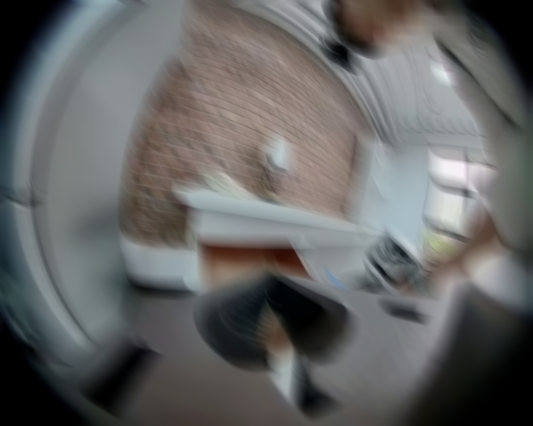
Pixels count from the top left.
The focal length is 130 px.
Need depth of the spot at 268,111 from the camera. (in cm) 72.7
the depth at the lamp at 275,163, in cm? 70.2
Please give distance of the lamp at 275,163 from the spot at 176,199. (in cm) 59.6
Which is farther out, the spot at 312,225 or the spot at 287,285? spot at 312,225
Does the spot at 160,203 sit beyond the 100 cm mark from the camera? Nope
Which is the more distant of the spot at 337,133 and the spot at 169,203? spot at 337,133
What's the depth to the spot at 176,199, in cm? 60.1
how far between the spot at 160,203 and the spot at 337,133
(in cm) 165.9
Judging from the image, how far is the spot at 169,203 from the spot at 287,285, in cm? 75.7
